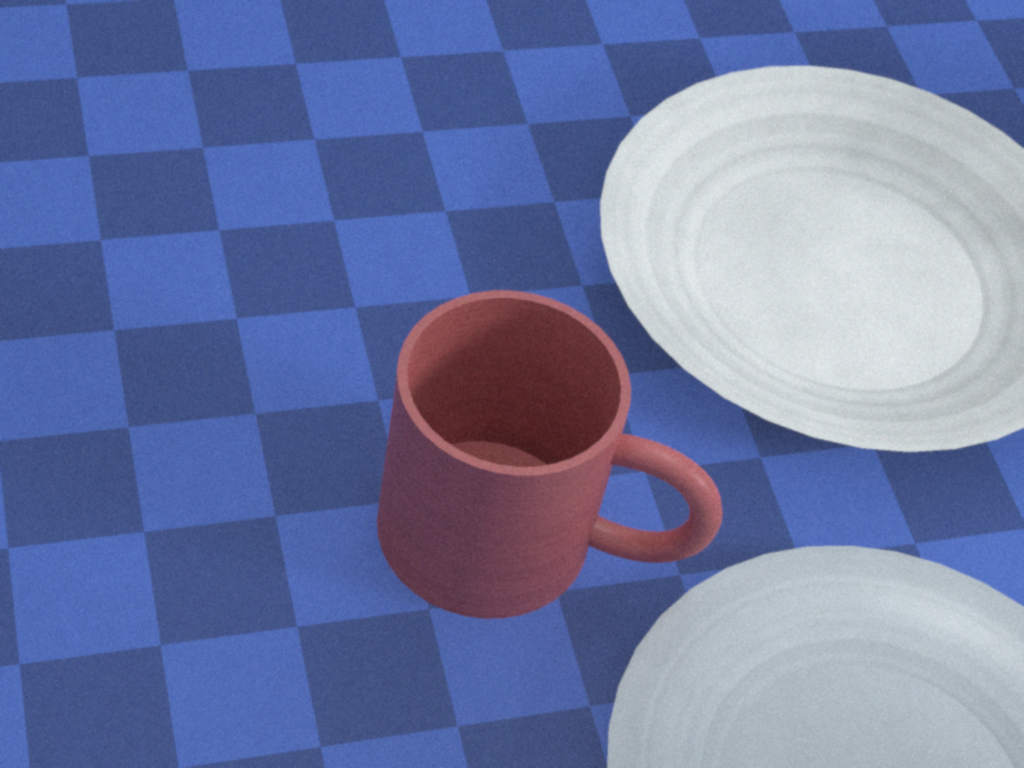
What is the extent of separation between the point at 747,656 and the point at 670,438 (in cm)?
9.2

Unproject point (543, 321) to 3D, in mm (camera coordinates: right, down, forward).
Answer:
(10, -19, 601)

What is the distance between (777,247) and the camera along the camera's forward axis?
72.7 centimetres

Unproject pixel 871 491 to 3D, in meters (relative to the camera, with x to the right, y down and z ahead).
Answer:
(0.123, 0.037, 0.666)

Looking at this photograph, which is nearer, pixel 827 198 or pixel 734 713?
pixel 734 713

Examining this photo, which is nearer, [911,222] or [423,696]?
[423,696]

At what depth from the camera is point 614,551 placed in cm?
61.3

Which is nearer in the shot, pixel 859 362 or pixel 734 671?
pixel 734 671

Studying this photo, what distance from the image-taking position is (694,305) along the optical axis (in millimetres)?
698

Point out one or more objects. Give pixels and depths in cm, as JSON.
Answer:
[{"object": "mug", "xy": [517, 413], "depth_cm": 63.8}]

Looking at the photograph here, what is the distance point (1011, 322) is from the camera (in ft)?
2.34

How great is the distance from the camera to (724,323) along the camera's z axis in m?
0.70

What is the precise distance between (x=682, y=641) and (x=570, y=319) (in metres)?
0.10

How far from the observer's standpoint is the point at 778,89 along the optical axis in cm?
75.9

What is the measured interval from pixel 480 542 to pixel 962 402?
0.20 meters

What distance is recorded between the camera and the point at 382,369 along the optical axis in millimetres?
671

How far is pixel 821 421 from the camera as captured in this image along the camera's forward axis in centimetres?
65.9

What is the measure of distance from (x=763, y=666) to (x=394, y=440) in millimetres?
137
